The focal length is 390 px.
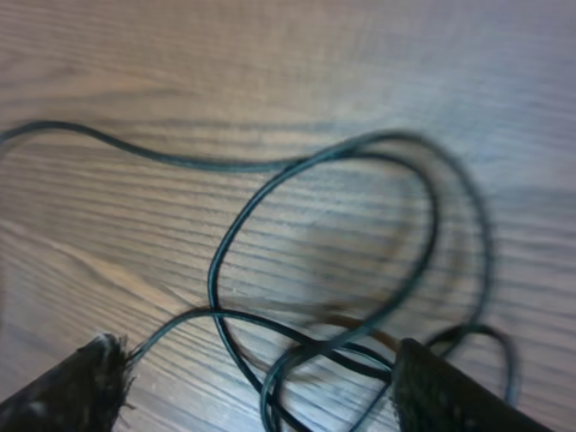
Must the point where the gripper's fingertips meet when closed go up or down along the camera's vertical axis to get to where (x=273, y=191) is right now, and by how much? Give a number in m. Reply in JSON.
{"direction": "up", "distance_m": 0.048}

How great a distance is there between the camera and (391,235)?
0.673 ft

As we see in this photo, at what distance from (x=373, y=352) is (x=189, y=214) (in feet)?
0.43

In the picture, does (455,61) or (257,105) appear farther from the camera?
(257,105)

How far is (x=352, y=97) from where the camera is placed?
206 mm

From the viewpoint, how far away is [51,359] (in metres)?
0.27

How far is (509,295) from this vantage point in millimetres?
193

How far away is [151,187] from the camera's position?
239 millimetres

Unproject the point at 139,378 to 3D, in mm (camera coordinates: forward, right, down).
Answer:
(248, -97, 106)

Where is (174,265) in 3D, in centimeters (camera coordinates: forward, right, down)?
(23.8, -7.0, 3.1)

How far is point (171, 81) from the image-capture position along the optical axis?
23.2cm

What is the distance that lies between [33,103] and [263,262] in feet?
0.65

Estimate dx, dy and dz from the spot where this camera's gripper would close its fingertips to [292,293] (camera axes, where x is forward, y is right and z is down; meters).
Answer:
(0.125, 0.008, 0.009)

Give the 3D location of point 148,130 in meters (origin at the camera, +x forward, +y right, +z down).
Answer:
(0.237, -0.087, -0.054)

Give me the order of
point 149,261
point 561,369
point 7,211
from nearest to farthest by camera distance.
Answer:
point 561,369 → point 149,261 → point 7,211

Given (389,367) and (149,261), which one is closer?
(389,367)

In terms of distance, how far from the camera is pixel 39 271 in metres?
0.27

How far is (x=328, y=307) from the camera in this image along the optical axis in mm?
215

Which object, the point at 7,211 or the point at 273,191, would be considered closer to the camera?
the point at 273,191

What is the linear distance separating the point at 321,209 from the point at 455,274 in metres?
0.07

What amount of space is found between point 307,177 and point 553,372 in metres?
0.15

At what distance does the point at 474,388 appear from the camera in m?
0.07

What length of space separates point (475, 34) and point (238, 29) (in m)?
0.12

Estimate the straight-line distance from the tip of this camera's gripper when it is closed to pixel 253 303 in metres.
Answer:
0.13

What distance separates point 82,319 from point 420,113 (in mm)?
248

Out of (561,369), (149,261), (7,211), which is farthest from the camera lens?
(7,211)

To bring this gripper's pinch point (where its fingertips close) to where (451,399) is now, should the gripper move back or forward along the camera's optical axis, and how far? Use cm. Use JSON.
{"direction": "back", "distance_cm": 2.6}
